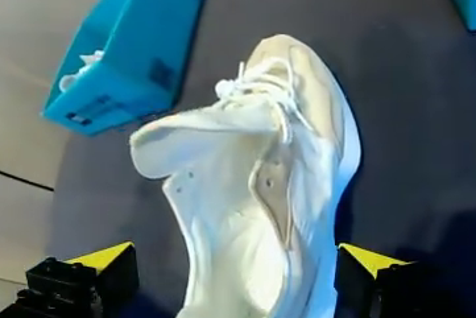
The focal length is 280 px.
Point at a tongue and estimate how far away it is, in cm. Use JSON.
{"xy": [176, 140], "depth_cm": 15.8}
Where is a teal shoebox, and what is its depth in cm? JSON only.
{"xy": [132, 40], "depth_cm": 36.9}
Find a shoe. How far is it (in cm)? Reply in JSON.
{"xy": [259, 165], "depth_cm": 15.2}
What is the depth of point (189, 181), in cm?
19.3
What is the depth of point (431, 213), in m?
0.17
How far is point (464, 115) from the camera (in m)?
0.17
